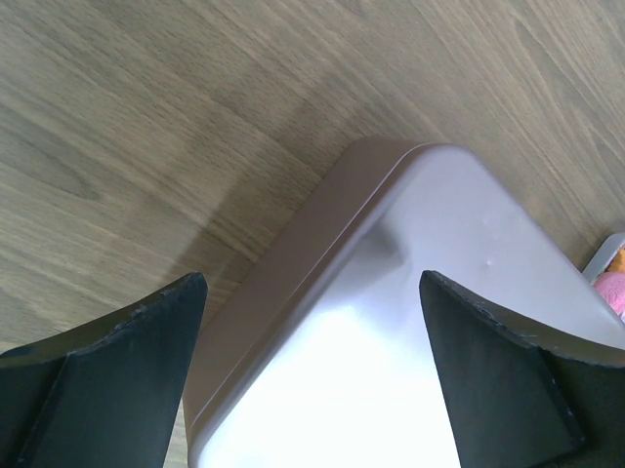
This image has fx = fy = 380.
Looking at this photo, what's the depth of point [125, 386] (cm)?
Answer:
9.0cm
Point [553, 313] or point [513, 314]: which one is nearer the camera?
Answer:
point [513, 314]
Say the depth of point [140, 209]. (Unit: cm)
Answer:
17.9cm
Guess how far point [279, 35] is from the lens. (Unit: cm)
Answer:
18.1cm
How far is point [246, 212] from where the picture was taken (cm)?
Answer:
19.9cm
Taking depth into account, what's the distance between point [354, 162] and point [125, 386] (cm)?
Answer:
14.0cm
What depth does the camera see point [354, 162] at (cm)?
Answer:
19.0cm
